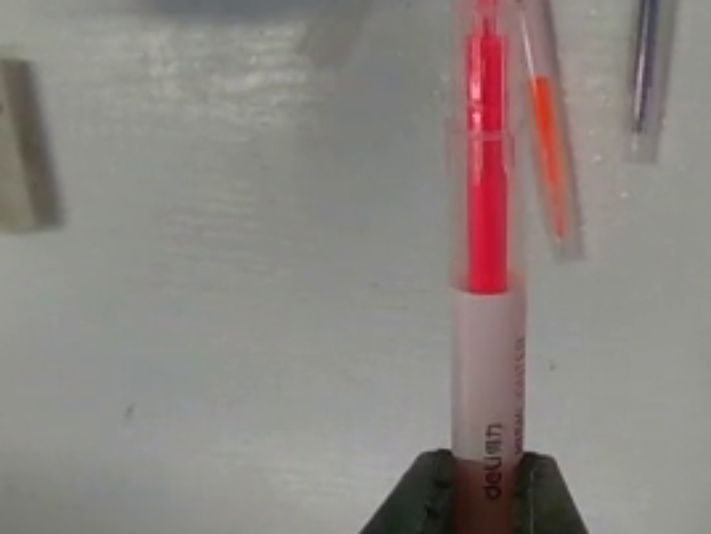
> Report the depth value at the grey eraser at (3, 139). (in m) Use a full sentence.
The camera is separated from the grey eraser at (3, 139) by 0.353 m.
> For the log: distance between the orange pen at (531, 6) and the red-and-white pen at (484, 248), in m? Reply in plain English.
Straight-line distance, the orange pen at (531, 6) to the red-and-white pen at (484, 248): 0.185 m.
> what is distance of the surface at (492, 211) to the camera
(in m) Tell me briefly.
The surface at (492, 211) sits 0.125 m from the camera.
> Verify: the orange pen at (531, 6) has smaller depth from the camera than the red-and-white pen at (484, 248).
No
> Of the two, the surface at (78, 267) and the surface at (582, 248), which is closest to the camera? Use a full sentence.
Of the surface at (78, 267) and the surface at (582, 248), the shallower in depth is the surface at (582, 248).
> Depth estimate for the surface at (41, 128), please. (in m) Use a full sentence.
The photo places the surface at (41, 128) at a depth of 0.359 m.
> I want to know how far the surface at (614, 418) is from the camera. (in m) Use a full sentence.
Looking through the camera, the surface at (614, 418) is about 0.302 m away.
